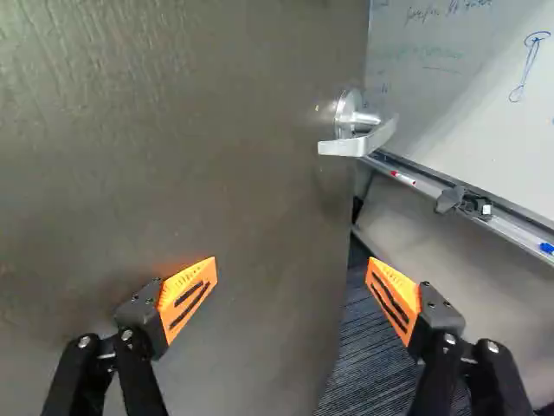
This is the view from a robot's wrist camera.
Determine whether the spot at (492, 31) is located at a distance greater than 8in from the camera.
Yes.
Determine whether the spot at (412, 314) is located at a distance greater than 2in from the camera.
Yes.
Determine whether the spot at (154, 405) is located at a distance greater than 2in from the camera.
Yes.
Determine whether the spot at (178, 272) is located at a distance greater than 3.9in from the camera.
Yes.
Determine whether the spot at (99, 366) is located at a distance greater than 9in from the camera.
No.
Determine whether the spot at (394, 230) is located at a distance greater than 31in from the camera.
Yes.
